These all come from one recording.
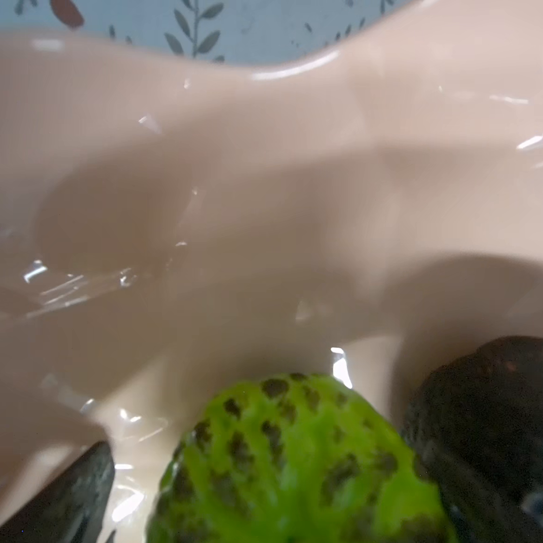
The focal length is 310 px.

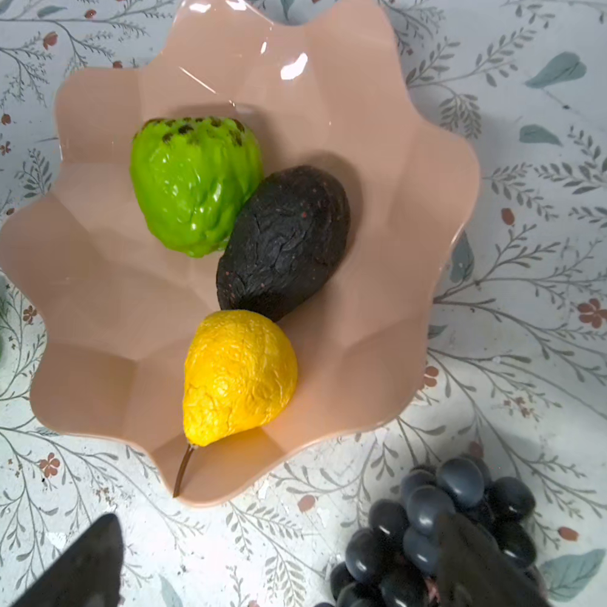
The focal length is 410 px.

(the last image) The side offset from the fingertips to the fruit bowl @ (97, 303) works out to 11.5 cm to the left.
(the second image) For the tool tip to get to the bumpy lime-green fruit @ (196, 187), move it 4.6 cm to the left, 4.6 cm up and 14.6 cm forward.
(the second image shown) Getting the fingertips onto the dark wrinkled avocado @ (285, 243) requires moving 0.1 cm to the left, 2.4 cm up and 12.9 cm forward.
